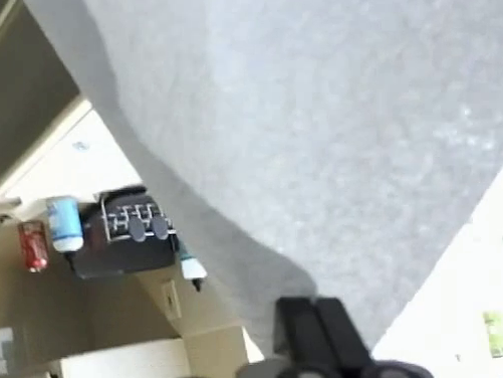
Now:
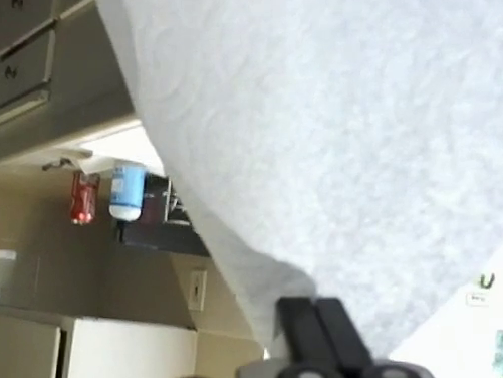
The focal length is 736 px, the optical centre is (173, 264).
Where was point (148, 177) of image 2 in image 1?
[80, 206]
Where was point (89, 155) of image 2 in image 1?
[19, 202]
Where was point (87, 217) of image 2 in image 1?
[42, 263]
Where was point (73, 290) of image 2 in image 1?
[61, 340]
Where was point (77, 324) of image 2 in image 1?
[64, 364]
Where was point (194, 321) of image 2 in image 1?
[177, 330]
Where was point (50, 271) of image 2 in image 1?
[37, 332]
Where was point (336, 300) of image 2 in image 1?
moved
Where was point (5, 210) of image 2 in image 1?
out of view
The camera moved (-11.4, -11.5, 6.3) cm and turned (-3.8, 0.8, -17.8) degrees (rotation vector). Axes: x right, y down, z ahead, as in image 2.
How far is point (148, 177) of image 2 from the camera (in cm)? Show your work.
In image 1: (80, 206)
Lens distortion: small
Without the rotation = (80, 206) rotated by (3.8, -0.8, 17.8) degrees = (99, 130)
Disparity in x = 99 - 148 = -49 px
Pixels from centre = 99 - 173 = -74 px
Depth = (focal length · move right - pixels from centre · move ahead) / disparity = (736 · (-11.4) - (-74) · 6.3) / (-49) = (-8390.4 - (-466.2)) / (-49) = -7924.2 / (-49) = 161.7 cm
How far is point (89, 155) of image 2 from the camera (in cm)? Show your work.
In image 1: (19, 202)
Lens distortion: small
Without the rotation = (19, 202) rotated by (3.8, -0.8, 17.8) degrees = (41, 107)
Disparity in x = 41 - 89 = -48 px
Pixels from centre = 41 - 173 = -132 px
Depth = (focal length · move right - pixels from centre · move ahead) / disparity = (736 · (-11.4) - (-132) · 6.3) / (-48) = (-8390.4 - (-831.6)) / (-48) = -7558.8 / (-48) = 157.5 cm
